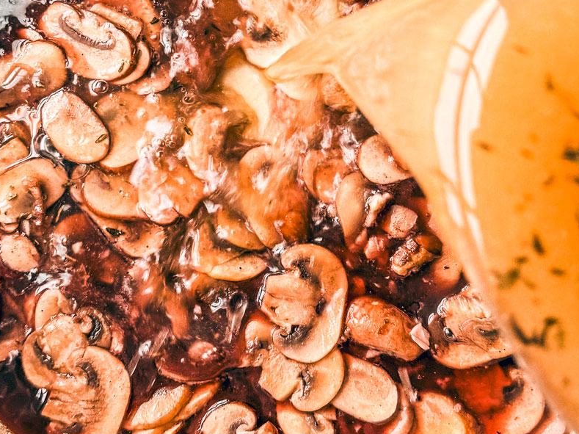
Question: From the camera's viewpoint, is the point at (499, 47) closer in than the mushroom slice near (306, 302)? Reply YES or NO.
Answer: YES

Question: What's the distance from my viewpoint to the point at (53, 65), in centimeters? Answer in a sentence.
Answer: The point at (53, 65) appears at a camera distance of 26.8 cm.

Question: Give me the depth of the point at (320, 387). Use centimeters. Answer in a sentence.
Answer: The camera sees the point at (320, 387) at a depth of 27.2 cm.

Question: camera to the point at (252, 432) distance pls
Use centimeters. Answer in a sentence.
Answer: The camera is separated from the point at (252, 432) by 27.7 cm.

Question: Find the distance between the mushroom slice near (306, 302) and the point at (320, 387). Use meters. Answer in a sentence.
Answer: A straight line from the mushroom slice near (306, 302) to the point at (320, 387) would be 0.028 m long.

